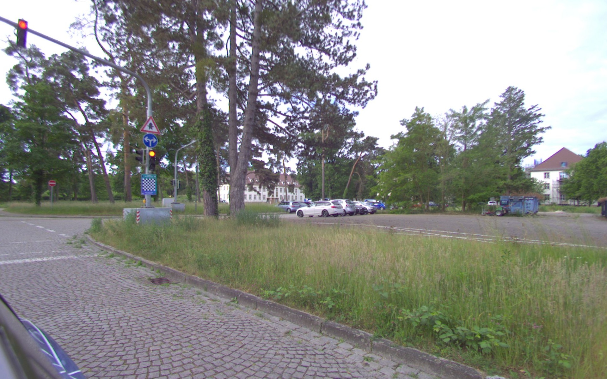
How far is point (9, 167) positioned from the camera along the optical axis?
33622mm

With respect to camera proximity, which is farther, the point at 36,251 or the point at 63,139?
the point at 63,139

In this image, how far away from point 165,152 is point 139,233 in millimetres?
32061

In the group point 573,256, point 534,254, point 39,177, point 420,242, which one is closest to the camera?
point 573,256

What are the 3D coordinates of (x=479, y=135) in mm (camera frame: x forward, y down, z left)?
(29781, -4829, -17085)

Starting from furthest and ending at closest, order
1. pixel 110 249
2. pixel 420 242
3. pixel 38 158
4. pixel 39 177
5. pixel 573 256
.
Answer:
1. pixel 39 177
2. pixel 38 158
3. pixel 110 249
4. pixel 420 242
5. pixel 573 256

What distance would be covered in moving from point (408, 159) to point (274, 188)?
19477 millimetres

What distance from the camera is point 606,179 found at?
5607 cm

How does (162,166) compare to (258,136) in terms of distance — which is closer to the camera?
(258,136)

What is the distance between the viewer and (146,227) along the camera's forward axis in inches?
440

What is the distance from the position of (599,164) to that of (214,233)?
7731 centimetres

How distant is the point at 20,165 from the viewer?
1338 inches

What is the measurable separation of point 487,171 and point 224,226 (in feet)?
84.6

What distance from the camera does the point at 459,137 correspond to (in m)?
29.6

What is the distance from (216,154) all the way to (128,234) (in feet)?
23.2

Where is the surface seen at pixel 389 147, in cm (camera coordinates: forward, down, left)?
(2907, -369, -831)

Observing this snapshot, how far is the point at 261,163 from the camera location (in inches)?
1824

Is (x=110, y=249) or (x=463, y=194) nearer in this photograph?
(x=110, y=249)

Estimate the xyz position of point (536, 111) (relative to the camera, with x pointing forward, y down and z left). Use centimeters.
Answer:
(7712, -1841, -5817)

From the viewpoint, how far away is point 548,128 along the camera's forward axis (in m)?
73.4

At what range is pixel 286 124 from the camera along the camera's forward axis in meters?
21.6

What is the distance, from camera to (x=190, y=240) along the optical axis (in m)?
9.73

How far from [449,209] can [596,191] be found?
46.7 m
